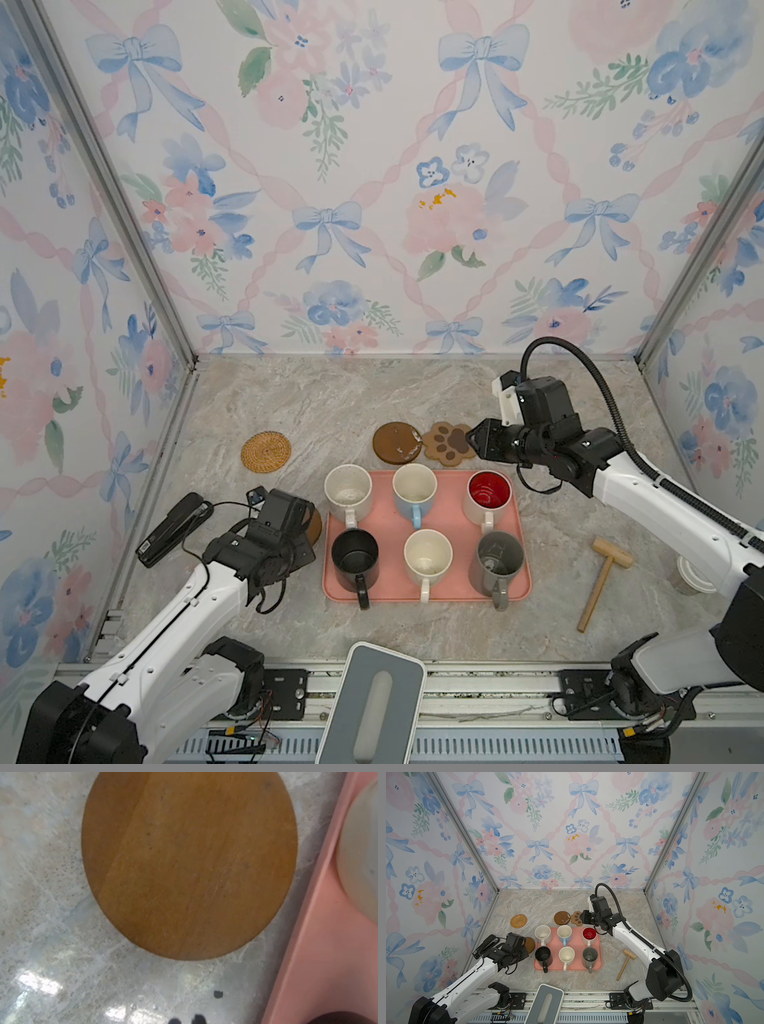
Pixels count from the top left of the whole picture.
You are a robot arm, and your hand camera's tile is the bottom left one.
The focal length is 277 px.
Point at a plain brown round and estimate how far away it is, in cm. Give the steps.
Pixel: (188, 839)
Edges: (81, 840), (298, 840)
Size in pixels = 298 - 81 = 217 px
Actual size: about 10.8 cm
Depth = focal length * actual size / size in pixels = 277 * 10.8 / 217 = 13.8 cm
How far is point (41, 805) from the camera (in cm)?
13.1
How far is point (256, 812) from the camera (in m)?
0.142
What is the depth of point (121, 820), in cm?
12.9
